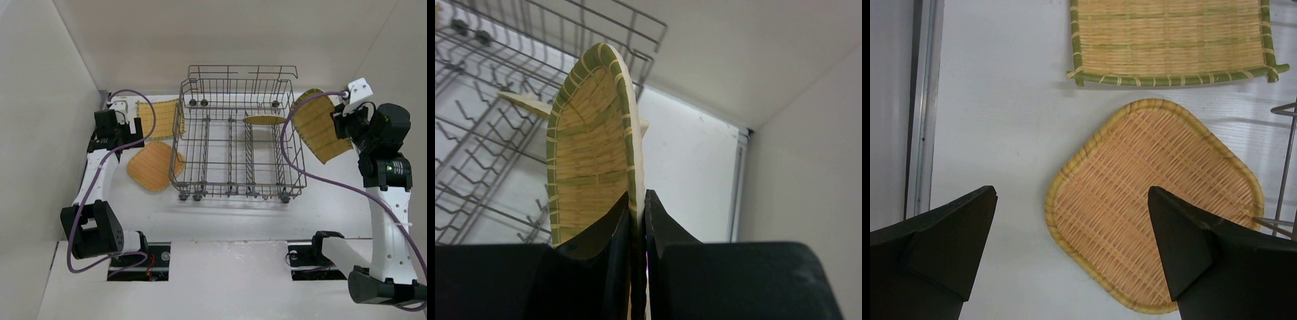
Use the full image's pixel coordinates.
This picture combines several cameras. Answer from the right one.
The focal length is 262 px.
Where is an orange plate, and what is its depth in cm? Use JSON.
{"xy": [1130, 207], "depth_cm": 29.2}
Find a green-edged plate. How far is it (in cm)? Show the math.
Location: (1170, 39)
Edges: (1071, 44), (1273, 44)
Span in pixels = 1273 − 1071 = 202 px
True span ≈ 20.9 cm
Depth = focal length × true span ÷ span in pixels = 262 × 20.9 ÷ 202 = 27.1 cm
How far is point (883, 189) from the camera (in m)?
0.36
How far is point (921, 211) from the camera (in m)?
0.36
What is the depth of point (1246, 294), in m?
0.06
